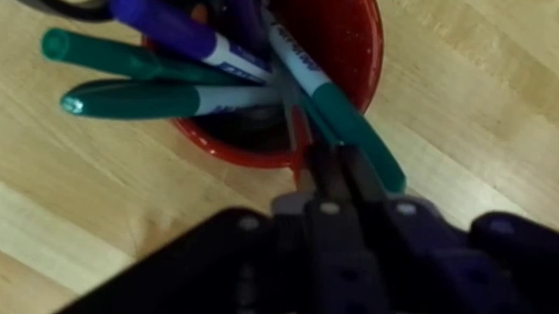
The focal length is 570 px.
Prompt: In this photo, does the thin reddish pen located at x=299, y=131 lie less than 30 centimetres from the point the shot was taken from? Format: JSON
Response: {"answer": true}

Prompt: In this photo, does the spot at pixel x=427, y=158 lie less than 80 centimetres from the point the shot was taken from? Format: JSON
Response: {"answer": true}

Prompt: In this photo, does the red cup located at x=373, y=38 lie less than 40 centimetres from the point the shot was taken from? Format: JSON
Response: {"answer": true}

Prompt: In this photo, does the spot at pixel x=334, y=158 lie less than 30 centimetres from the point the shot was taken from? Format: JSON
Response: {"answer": true}

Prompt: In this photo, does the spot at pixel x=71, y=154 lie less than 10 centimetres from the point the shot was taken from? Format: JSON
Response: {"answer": false}

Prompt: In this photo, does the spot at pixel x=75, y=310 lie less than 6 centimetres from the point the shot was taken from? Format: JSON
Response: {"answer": false}

